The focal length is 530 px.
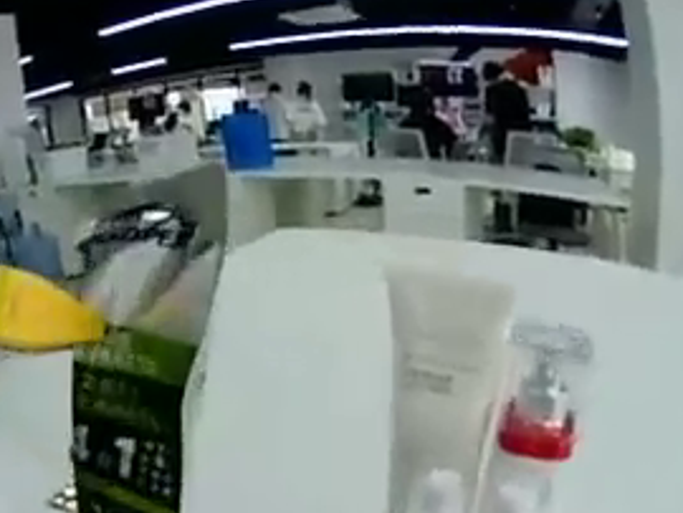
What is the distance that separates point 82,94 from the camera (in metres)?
5.229

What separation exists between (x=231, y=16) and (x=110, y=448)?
19.658ft

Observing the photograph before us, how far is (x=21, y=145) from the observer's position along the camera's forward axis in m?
3.561

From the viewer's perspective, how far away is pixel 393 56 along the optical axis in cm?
566.9

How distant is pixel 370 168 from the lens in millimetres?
2840

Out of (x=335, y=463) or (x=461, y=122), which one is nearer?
(x=335, y=463)

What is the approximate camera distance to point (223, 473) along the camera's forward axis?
1.222ft

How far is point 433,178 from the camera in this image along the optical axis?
95.91 inches

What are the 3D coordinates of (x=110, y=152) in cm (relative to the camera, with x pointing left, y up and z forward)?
(163.6, 81.1, 360.3)

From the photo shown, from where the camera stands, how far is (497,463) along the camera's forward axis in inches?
8.56

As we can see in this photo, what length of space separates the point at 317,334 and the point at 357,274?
0.907ft

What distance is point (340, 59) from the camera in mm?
5753

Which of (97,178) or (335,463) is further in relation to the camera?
(97,178)

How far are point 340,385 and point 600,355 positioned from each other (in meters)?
0.350

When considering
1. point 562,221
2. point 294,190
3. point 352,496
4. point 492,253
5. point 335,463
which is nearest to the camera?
point 352,496

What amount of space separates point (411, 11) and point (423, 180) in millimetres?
3904

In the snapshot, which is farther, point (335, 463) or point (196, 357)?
point (335, 463)

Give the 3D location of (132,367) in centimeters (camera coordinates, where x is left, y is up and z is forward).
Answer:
(7.2, -3.8, 17.0)

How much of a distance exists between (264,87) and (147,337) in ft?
19.439

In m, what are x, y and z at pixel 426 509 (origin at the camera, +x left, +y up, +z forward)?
(-0.040, -0.098, 0.198)

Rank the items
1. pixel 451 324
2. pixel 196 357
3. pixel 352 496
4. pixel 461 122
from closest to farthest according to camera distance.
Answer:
pixel 196 357, pixel 451 324, pixel 352 496, pixel 461 122

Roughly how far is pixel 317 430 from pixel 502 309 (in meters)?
0.266

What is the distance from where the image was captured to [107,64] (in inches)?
208.40
